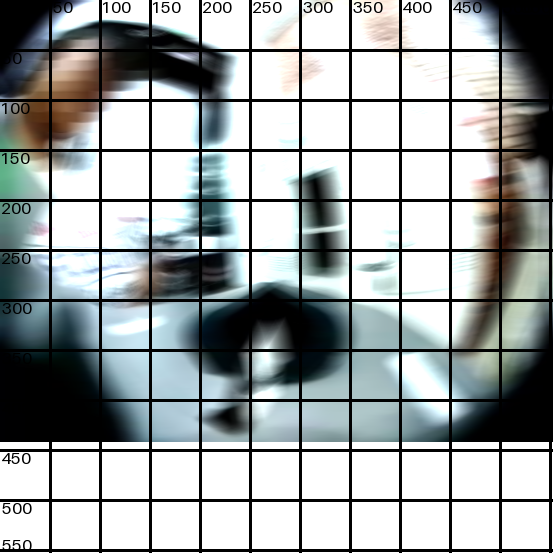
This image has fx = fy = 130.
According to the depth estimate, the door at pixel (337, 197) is 0.18 metres from the camera.
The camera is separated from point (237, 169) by 0.75 metres.
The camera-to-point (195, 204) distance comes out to 0.73 metres.
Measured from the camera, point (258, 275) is 0.67 metres away.
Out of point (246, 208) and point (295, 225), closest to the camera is point (295, 225).
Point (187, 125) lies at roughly 0.72 metres from the camera.
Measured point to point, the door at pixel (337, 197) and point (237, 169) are 0.72 metres apart.
